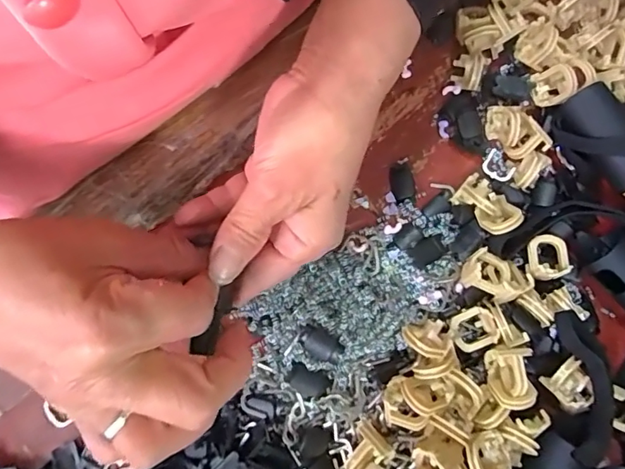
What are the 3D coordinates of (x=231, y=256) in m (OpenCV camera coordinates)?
(-0.034, 0.009, 0.217)

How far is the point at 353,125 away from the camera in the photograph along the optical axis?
202 mm

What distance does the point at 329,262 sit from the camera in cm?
27.9

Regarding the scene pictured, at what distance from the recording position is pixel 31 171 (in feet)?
0.843

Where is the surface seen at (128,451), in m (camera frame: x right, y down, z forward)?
(-0.067, 0.080, 0.195)

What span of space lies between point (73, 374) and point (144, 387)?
0.078 feet

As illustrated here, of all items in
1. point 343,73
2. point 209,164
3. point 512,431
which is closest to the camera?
point 343,73

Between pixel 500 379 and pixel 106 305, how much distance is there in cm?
20.0

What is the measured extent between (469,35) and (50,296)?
0.841 feet

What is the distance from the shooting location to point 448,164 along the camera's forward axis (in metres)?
0.289

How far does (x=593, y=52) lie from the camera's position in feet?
0.929

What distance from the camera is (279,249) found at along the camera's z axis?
0.227 meters

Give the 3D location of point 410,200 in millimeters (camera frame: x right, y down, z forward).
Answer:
(59, -20, 285)

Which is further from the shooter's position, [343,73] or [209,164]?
[209,164]

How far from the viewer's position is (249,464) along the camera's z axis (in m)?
0.269

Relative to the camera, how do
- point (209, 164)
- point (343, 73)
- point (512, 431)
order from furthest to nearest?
point (209, 164)
point (512, 431)
point (343, 73)

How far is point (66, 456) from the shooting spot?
0.284 metres

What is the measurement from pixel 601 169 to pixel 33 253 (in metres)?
0.281

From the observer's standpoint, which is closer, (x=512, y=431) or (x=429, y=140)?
(x=512, y=431)

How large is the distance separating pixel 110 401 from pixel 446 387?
160 millimetres

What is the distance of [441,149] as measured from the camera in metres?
0.289

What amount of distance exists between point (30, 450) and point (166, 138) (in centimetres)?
18.6
